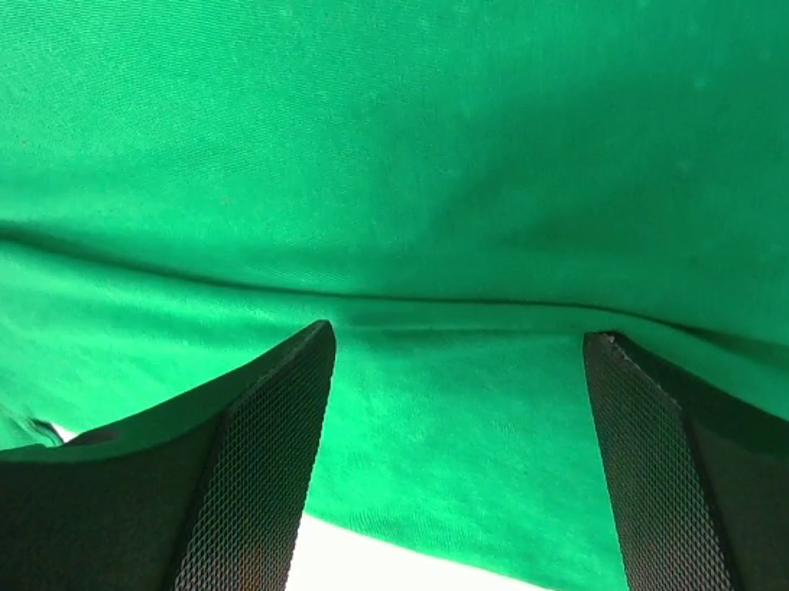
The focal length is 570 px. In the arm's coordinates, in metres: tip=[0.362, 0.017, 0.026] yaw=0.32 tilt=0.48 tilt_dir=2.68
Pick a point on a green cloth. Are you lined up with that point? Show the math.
Green cloth: pixel (477, 136)
Where the gripper would land: (472, 308)
Offset right in the image: about 0.000 m
Offset up in the image: about 0.050 m
Image right, in the arm's axes = (cos(yaw), sin(yaw)) = (cos(0.32), sin(0.32)) = (0.949, 0.315)
Image up, in the arm's axes = (-sin(yaw), cos(yaw)) = (-0.315, 0.949)
Move = offset right * image right + offset up * image up = 0.000 * (0.949, 0.315) + 0.050 * (-0.315, 0.949) = (-0.016, 0.047) m
Target = tip + move = (0.362, 0.017) + (-0.016, 0.047) = (0.346, 0.064) m
Length of the move = sqrt((-0.016)^2 + 0.047^2) = 0.050 m
Lined up (within 0.02 m)? 0.050 >= 0.02, so no
